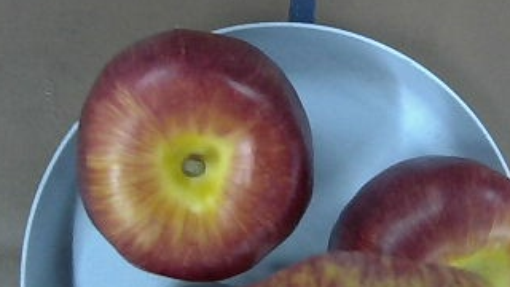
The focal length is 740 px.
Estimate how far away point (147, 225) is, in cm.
20.8
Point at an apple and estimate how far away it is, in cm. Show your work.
Location: (195, 149)
Endpoints: (195, 31), (195, 279)
Size in pixels = 279 − 31 = 248 px
Physical size ≈ 7.3 cm
Depth = focal length × physical size / size in pixels = 740 × 7.3 / 248 = 21.8 cm
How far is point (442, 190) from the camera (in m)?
0.23
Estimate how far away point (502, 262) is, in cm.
22.0
